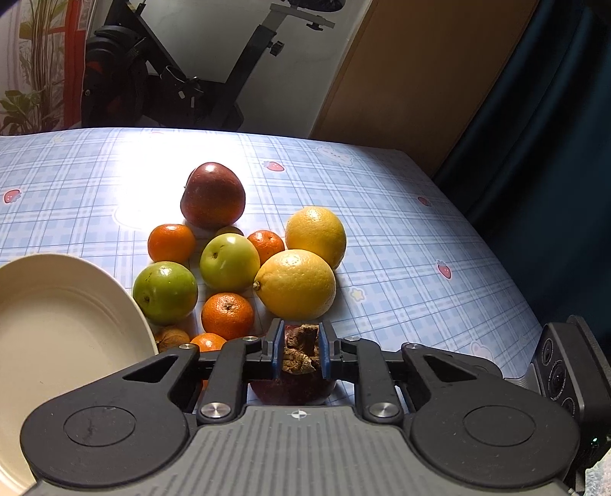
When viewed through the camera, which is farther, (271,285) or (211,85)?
(211,85)

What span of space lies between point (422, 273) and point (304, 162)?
8.73 inches

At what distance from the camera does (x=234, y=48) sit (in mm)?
831

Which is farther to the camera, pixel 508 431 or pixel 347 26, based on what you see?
pixel 347 26

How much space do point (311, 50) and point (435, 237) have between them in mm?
865

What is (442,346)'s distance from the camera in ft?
0.84

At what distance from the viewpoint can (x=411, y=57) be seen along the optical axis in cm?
43.1

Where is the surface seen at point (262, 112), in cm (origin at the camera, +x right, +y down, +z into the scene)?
(-16.0, -60.4, 107.7)

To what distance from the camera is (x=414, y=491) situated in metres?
0.03

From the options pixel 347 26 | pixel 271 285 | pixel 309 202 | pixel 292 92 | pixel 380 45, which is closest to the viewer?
pixel 271 285

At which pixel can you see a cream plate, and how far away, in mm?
(57,305), 139 mm

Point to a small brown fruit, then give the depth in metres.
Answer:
[172,338], 0.159 metres

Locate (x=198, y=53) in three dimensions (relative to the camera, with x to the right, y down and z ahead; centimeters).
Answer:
(-38.9, -77.3, 82.7)

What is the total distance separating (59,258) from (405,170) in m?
0.55

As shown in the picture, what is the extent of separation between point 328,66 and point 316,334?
1065 mm

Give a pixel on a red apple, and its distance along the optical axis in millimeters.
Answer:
[213,197], 225 millimeters

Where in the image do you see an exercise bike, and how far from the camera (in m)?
[172, 76], 0.606 m

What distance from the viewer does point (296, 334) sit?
14.1 centimetres

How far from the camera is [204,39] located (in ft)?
2.59

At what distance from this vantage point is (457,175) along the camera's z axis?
0.58m

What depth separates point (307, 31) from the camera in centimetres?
75.0
